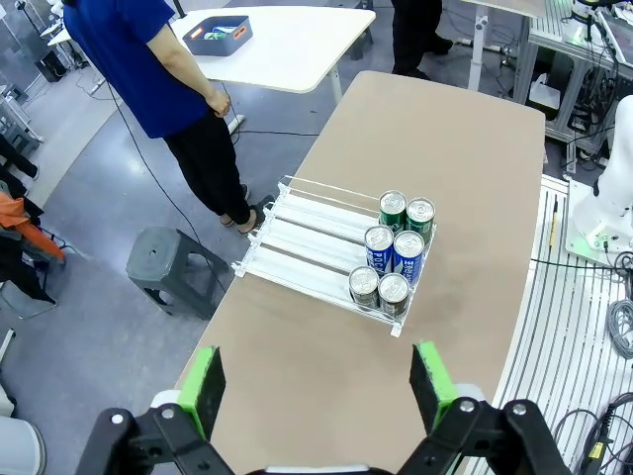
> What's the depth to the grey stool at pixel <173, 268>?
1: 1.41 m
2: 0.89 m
1
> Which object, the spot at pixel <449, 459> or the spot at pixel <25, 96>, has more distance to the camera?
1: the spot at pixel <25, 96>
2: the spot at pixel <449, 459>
1
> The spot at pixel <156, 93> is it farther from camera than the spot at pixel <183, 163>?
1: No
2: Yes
1
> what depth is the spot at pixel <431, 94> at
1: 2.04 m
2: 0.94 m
2
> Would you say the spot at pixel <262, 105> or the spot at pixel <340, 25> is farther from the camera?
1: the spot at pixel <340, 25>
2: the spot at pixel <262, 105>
2
